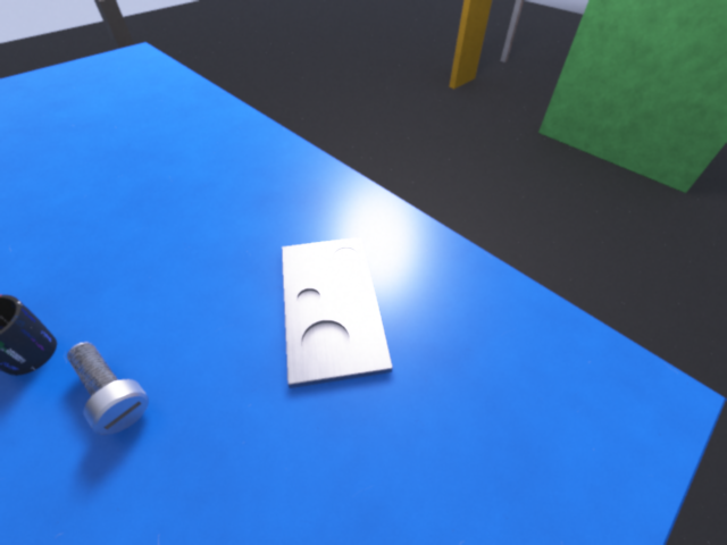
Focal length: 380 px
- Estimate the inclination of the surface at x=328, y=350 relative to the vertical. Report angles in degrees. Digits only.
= 90
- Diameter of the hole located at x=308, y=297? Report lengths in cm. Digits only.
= 2.3
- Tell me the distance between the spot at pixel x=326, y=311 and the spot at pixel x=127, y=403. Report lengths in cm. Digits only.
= 16.7
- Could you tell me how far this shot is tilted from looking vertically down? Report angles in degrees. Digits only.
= 41
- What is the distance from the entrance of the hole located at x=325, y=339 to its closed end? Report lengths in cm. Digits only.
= 0.5
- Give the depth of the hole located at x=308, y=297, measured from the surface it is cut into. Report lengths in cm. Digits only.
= 0.5
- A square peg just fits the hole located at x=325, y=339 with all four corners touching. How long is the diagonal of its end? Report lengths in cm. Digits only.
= 4.2
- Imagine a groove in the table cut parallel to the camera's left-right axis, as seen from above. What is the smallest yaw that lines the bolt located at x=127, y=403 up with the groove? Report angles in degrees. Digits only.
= 43
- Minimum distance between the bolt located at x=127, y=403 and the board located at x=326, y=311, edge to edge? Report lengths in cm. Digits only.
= 10.5
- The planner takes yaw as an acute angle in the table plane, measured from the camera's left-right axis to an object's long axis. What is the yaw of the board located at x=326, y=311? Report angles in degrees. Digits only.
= 80
